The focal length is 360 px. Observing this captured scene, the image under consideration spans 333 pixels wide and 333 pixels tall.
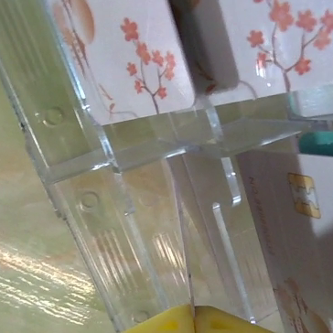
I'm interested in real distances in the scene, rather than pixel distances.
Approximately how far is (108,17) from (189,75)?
28mm

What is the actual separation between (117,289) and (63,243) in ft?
0.11

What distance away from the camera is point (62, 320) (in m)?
0.16

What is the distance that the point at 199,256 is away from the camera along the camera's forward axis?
0.16 meters

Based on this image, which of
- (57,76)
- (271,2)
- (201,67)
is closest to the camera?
(271,2)

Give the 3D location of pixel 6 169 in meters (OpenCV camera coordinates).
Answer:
(-0.063, 0.001, 0.146)

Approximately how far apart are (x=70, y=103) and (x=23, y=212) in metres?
0.05

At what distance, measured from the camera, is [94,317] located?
16.4cm

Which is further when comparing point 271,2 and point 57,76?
point 57,76

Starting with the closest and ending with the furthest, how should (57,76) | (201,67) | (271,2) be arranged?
(271,2) < (201,67) < (57,76)

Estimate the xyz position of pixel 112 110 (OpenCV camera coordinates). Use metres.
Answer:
(-0.016, -0.017, 0.109)

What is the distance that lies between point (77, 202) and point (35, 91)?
47 mm

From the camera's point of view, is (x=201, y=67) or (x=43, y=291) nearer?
(x=201, y=67)

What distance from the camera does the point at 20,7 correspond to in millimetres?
135

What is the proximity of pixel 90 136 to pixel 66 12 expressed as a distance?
2.10 inches

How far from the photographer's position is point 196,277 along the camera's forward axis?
0.16 metres

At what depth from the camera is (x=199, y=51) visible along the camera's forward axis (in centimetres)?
8.6

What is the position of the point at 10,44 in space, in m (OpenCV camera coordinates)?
(-0.057, -0.045, 0.137)

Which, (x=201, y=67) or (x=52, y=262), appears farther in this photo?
(x=52, y=262)

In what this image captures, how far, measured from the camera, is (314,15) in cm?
6.2

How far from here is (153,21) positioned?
7.9 cm

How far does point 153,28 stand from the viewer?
0.08 metres

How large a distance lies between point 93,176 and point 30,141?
28mm
